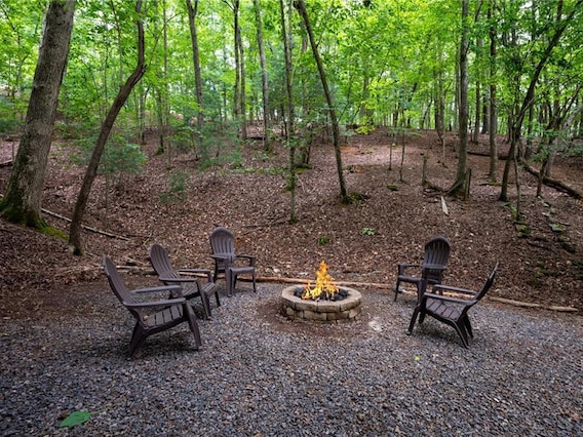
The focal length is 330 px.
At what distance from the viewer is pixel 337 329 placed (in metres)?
3.96

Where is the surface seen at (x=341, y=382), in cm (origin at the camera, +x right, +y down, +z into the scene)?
(43, 141, 280)

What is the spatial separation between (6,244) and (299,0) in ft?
25.4

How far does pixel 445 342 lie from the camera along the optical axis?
3679 millimetres

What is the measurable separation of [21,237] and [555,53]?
1055 cm

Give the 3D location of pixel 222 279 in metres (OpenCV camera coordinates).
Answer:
(-1.30, 1.16, 6.25)

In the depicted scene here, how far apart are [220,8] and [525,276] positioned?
17.6 metres

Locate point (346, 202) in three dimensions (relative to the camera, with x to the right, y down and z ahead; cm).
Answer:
(158, -45, 924)

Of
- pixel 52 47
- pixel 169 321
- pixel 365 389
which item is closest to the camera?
pixel 365 389

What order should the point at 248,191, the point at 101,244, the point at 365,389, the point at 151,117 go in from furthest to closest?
the point at 151,117, the point at 248,191, the point at 101,244, the point at 365,389

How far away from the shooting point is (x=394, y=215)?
28.0 ft

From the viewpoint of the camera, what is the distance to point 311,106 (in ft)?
34.1

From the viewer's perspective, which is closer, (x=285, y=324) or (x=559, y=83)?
(x=285, y=324)

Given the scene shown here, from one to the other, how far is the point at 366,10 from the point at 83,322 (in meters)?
9.34

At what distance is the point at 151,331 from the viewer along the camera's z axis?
315cm

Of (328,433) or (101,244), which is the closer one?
(328,433)

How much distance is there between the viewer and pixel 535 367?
10.4 ft

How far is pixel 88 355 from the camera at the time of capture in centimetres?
308

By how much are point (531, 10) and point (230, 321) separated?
822 cm

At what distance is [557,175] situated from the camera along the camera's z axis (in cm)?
1096

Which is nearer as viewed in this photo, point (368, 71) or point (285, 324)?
point (285, 324)

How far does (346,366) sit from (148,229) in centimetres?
760

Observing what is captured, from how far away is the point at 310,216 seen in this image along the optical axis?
29.5 ft
